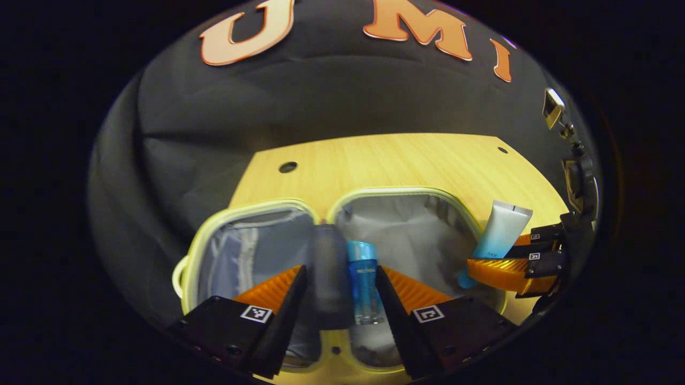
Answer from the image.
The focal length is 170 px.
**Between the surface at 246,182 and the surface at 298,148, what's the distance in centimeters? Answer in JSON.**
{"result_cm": 20.0}

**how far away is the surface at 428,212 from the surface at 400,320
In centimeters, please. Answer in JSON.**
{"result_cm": 25.8}

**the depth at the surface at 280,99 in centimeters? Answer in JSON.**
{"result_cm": 37.5}

